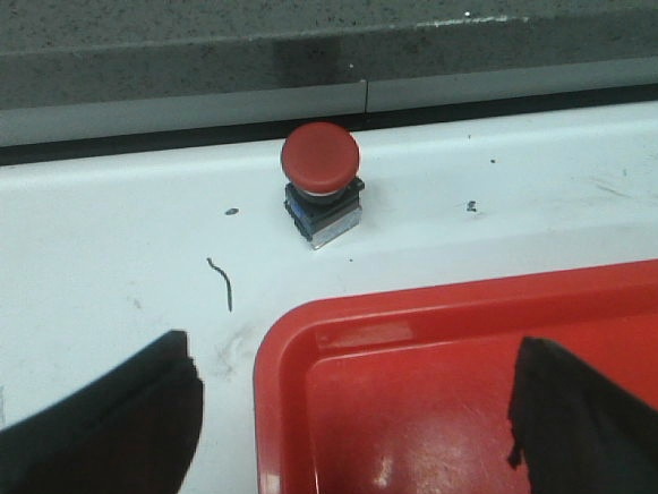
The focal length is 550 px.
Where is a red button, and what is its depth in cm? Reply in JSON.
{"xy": [321, 153], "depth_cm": 26.6}
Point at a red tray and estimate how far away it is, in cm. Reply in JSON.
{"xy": [383, 390], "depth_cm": 29.4}
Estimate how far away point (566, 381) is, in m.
0.091
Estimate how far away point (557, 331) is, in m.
0.307
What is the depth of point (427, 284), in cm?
31.8
